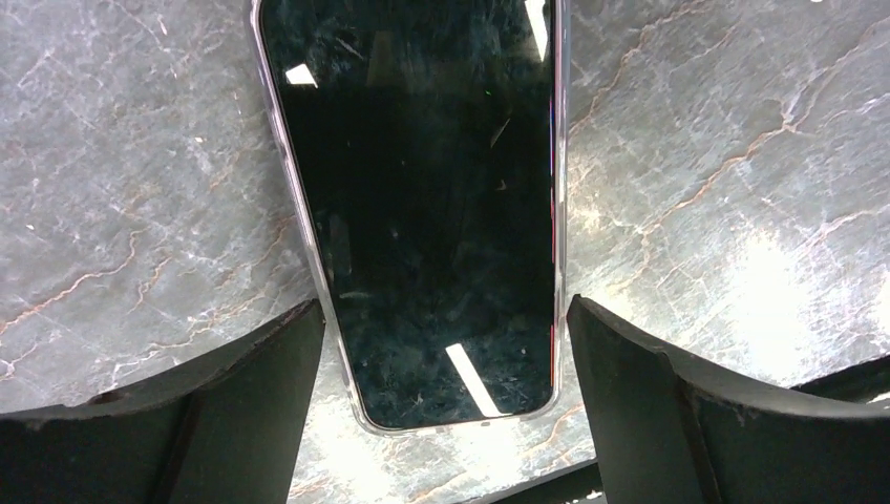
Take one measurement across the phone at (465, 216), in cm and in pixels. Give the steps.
True span ≈ 7.6 cm
Endpoints: (299, 216), (564, 216)
Apparent span = 564 - 299 = 265 px
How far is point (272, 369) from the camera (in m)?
0.105
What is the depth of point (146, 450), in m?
0.062
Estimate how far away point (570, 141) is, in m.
0.133
